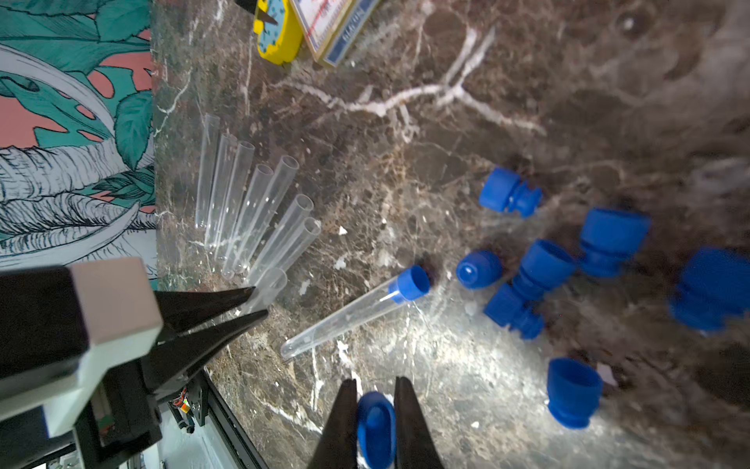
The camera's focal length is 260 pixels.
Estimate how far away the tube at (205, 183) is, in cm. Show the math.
True size ~ 14.3 cm
Edge pixels: (201, 227), (212, 115)
Size in the image = sqrt((212 - 201)**2 + (227 - 115)**2) = 113 px
Distance from the camera = focal length * true size / size in the image = 260 * 14.3 / 113 = 32.9 cm
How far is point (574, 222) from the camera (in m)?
0.100
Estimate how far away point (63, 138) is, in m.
0.518
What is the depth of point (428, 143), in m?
0.140
